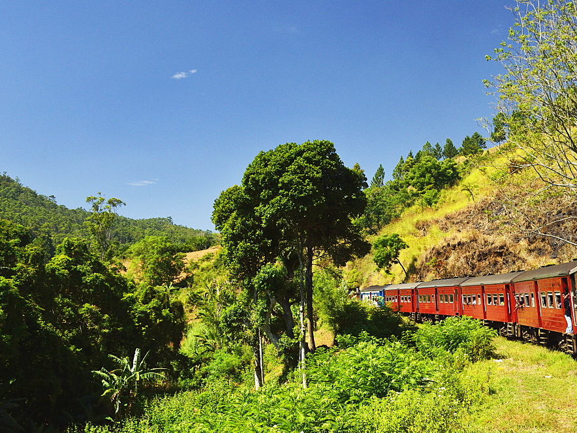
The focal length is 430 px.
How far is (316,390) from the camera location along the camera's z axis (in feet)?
37.6

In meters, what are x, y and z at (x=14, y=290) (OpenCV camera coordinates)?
(-10.17, 2.76, 15.64)

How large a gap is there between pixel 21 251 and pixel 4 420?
7.95 m

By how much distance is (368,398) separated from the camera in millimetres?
10393

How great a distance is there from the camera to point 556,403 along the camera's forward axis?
8.78m

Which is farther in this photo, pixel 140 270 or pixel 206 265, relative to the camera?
pixel 140 270

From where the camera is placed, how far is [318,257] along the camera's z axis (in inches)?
891

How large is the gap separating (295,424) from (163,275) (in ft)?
186

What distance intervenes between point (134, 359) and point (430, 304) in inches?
679

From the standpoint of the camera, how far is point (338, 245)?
2201 cm

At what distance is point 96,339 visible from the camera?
75.4 feet

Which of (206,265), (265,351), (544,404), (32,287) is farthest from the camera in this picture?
(206,265)

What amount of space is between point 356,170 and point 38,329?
1618 cm

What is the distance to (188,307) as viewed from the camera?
5096 cm

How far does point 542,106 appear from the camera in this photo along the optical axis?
13.3 m

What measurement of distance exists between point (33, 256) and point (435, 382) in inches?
746

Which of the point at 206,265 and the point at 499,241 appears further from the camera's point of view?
the point at 206,265

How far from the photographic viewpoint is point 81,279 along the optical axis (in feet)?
76.2

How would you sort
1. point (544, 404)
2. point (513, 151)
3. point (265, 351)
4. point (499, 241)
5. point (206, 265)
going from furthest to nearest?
point (206, 265) > point (499, 241) > point (265, 351) > point (513, 151) > point (544, 404)

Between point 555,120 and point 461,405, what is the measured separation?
9050 mm

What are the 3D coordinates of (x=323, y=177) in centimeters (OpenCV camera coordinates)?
(160, -180, 1965)

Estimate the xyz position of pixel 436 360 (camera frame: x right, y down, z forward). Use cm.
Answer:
(456, 444, 1324)

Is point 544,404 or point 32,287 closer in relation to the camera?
point 544,404
